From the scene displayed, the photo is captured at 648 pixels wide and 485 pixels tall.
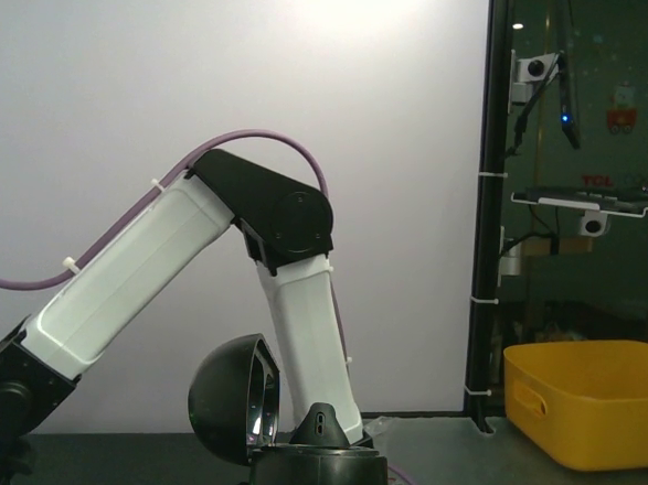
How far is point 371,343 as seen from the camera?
2.678 ft

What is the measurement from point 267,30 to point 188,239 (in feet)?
1.578

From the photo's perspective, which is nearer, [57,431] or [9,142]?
[9,142]

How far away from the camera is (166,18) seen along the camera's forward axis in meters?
0.718

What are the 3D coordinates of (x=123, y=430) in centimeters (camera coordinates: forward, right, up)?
(79.6, -33.9, -31.7)

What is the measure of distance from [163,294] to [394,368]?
0.406 metres

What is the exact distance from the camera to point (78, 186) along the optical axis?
741mm

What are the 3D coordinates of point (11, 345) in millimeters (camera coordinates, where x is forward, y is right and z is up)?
(330, -220, -73)

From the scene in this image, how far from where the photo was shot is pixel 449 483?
64.4 cm

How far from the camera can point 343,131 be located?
76.5 cm

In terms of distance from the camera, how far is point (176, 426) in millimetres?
803

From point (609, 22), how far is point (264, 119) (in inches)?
102.32

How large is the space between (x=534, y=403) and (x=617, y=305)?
8.415 ft

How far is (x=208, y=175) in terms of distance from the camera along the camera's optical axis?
1.177ft

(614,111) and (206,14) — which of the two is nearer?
(206,14)

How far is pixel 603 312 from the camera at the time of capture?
287.0 cm

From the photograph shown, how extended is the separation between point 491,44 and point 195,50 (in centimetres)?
45.9

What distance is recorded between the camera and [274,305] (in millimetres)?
427

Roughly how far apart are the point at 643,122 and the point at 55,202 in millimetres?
2923

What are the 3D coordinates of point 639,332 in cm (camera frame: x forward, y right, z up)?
(289.1, 189.5, -54.1)

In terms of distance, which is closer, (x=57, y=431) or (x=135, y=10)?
(x=135, y=10)

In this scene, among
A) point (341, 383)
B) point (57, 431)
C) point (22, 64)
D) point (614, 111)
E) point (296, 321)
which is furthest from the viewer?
point (614, 111)

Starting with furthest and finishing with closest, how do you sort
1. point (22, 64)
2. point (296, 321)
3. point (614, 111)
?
point (614, 111) → point (22, 64) → point (296, 321)
